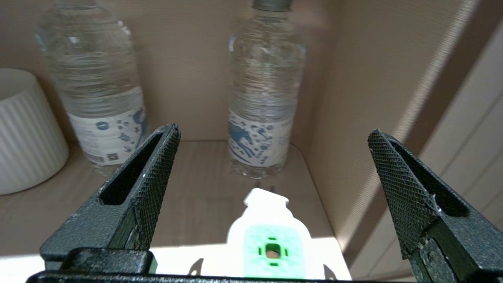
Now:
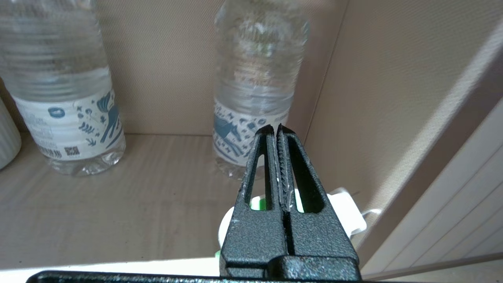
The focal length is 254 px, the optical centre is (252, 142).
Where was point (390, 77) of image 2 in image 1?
[377, 88]
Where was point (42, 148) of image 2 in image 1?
[89, 155]
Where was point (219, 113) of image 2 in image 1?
[233, 121]
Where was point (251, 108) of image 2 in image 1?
[260, 116]
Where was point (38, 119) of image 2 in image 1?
[88, 132]
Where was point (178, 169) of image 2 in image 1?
[200, 170]
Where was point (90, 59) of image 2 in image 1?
[127, 81]
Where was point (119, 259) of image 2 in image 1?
[154, 245]
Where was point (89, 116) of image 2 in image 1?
[126, 127]
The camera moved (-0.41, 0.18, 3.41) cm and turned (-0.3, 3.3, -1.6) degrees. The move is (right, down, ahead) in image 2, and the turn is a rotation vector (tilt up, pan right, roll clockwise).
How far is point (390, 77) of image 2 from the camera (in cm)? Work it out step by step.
In image 1: (377, 88)
Lens distortion: small
Corrected for the turn = (377, 88) rotated by (0.3, -3.3, 1.6) degrees = (361, 91)
Shift in x = 361 - 390 = -29 px
Pixels from centre = 361 - 252 = 109 px
Depth = (focal length × move right - pixels from centre × move ahead) / shift = (254 × (-0.41) - 109 × 3.41) / (-29) = (-104.14 - 371.69) / (-29) = -475.83 / (-29) = 16.4 cm
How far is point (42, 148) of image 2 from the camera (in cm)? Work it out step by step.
In image 1: (89, 155)
Lens distortion: small
Corrected for the turn = (89, 155) rotated by (0.3, -3.3, 1.6) degrees = (67, 149)
Shift in x = 67 - 42 = 25 px
Pixels from centre = 67 - 252 = -185 px
Depth = (focal length × move right - pixels from centre × move ahead) / shift = (254 × (-0.41) - (-185) × 3.41) / 25 = (-104.14 - (-630.85)) / 25 = 526.71 / 25 = 21.1 cm
